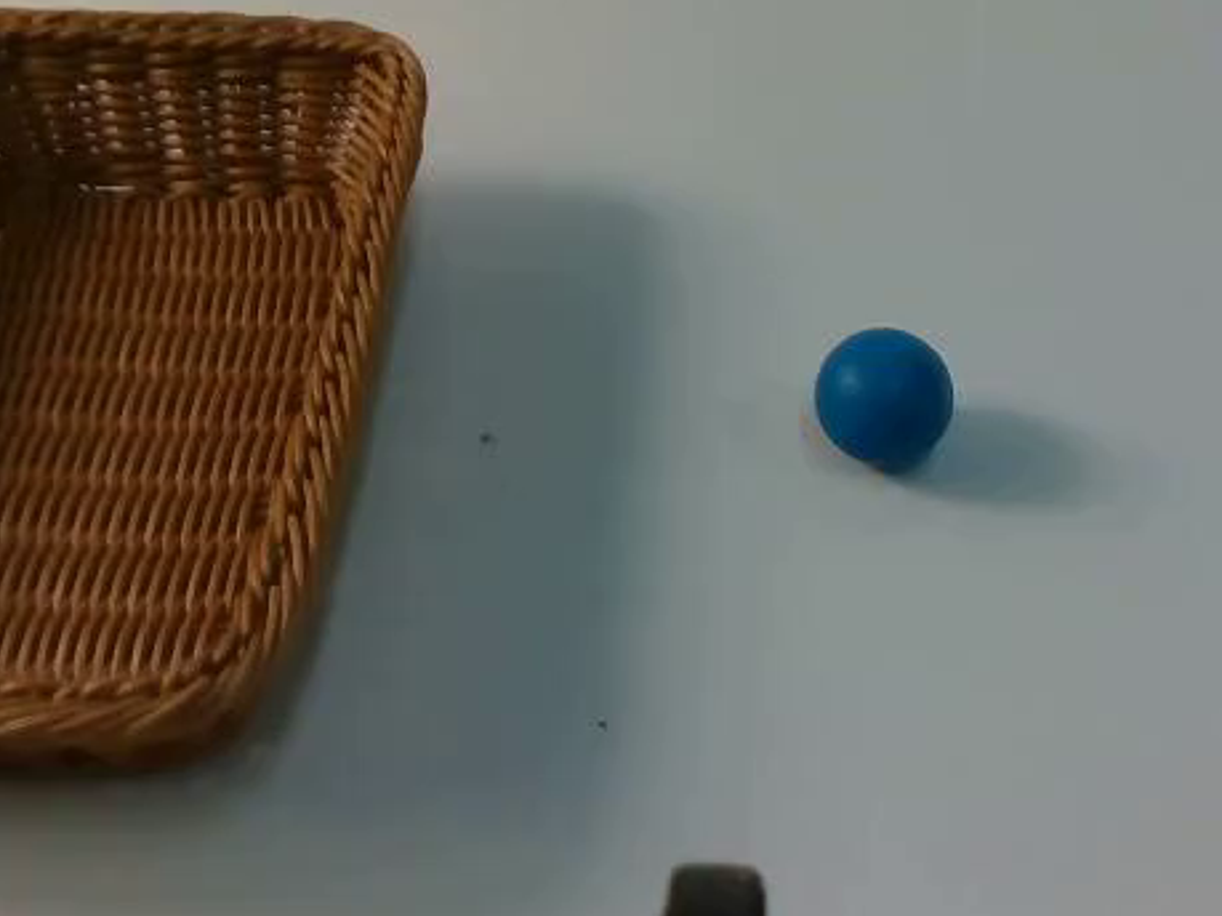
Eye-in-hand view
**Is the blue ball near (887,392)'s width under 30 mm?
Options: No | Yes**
No

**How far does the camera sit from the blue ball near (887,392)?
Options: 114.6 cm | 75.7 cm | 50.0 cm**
50.0 cm

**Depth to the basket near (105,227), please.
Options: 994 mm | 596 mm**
596 mm

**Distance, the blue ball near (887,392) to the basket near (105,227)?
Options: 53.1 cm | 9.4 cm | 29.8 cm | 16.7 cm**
29.8 cm

